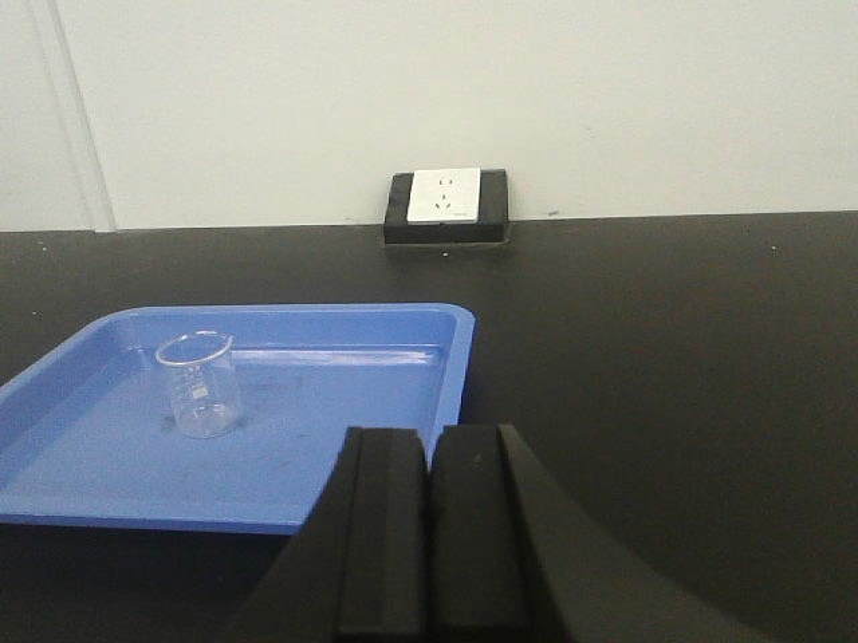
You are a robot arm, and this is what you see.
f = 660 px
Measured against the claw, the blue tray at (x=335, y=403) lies left.
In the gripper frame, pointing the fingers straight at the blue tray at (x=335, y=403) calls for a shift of 6.3 centimeters left and 16.8 centimeters down.
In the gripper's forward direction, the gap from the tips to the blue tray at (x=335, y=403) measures 31.4 centimeters.
